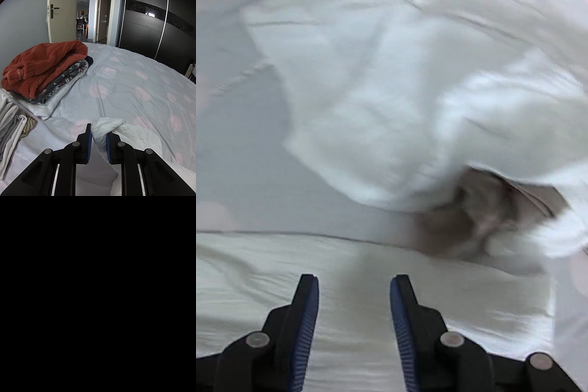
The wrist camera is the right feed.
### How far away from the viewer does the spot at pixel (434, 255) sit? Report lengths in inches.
That's 10.1 inches.

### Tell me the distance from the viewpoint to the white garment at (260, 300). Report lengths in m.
I'd estimate 0.230 metres.

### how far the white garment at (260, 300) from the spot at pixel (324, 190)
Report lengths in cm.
The distance is about 10.9 centimetres.

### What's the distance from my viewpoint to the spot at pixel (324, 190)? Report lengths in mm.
248 millimetres or so.

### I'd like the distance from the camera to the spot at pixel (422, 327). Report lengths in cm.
That's 8.4 centimetres.

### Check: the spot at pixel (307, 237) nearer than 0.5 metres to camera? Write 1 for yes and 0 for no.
1

